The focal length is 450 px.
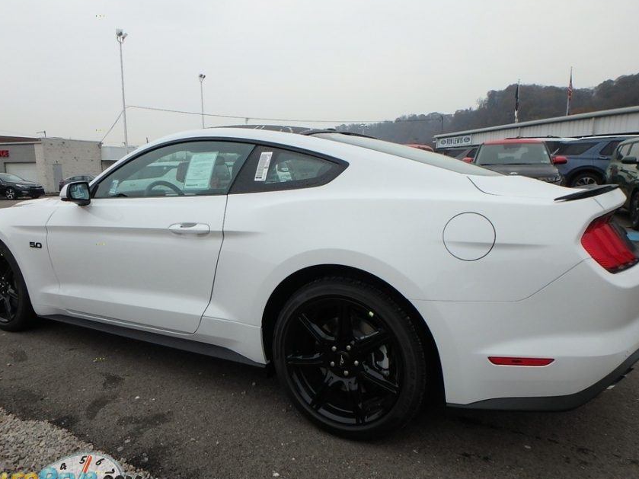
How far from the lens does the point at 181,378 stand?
2.72 metres

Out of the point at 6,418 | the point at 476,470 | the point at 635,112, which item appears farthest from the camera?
the point at 635,112

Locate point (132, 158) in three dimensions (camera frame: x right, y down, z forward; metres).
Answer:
(-1.18, -0.52, 2.85)

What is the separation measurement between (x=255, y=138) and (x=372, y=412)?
1526 millimetres

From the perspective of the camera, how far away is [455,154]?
2050cm

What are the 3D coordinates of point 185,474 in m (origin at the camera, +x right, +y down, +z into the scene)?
(-0.56, 0.98, 1.85)

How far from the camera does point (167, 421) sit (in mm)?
2248

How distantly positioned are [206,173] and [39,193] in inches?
1044

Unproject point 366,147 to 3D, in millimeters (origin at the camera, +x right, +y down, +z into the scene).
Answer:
(244, -479, 2369)

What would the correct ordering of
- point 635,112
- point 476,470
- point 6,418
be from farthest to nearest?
1. point 635,112
2. point 6,418
3. point 476,470

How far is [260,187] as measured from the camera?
234 cm

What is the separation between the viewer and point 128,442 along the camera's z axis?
6.75ft

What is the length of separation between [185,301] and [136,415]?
63cm

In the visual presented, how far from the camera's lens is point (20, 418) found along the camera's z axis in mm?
2248

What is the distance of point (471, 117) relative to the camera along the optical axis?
179 feet

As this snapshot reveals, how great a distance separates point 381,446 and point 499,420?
675 millimetres

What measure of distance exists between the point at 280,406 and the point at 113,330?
1202 mm

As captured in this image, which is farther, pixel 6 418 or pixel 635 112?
pixel 635 112

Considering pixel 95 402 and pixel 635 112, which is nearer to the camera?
pixel 95 402

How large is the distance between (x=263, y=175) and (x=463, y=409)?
57.1 inches

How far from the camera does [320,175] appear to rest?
2207 mm

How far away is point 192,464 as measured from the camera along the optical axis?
1.91 m

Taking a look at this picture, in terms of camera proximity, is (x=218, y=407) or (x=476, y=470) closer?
(x=476, y=470)
